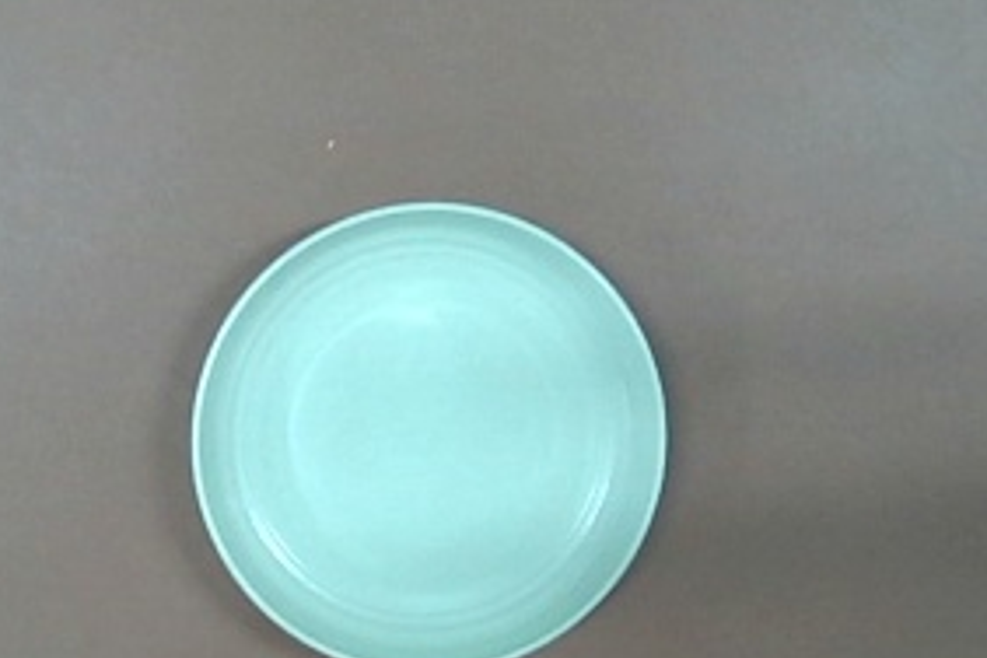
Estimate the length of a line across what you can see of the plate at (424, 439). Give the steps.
Real size ≈ 18.0 cm
Opposite edges: (194, 439), (663, 439)
Size in pixels = 663 - 194 = 469 px
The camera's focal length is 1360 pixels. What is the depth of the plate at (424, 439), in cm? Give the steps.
Depth = focal length * real size / size in pixels = 1360 * 18.0 / 469 = 52.2 cm
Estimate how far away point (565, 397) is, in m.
0.53
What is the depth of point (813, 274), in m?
0.52
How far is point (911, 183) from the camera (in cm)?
51.7
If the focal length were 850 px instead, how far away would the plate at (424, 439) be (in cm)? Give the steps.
Depth = focal length * real size / size in pixels = 850 * 18.0 / 469 = 32.6 cm
